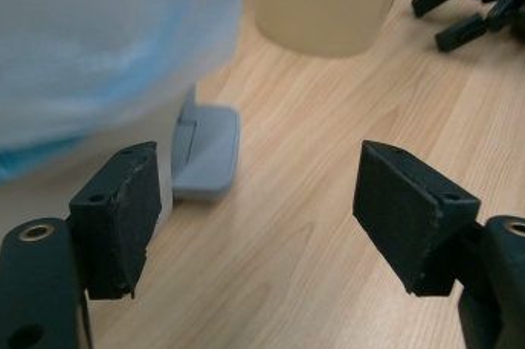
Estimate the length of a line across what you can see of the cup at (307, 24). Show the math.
Physical size ≈ 12.1 cm
Opposite edges: (257, 24), (382, 24)
Apparent size = 382 − 257 = 125 px
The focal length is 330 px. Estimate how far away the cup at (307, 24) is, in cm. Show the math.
Distance = focal length × physical size / apparent size = 330 × 12.1 / 125 = 31.9 cm
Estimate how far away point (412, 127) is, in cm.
26.9
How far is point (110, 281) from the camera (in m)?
0.073
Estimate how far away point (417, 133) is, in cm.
26.5
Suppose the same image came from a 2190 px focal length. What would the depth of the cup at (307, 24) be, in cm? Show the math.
Distance = focal length × physical size / apparent size = 2190 × 12.1 / 125 = 212.0 cm
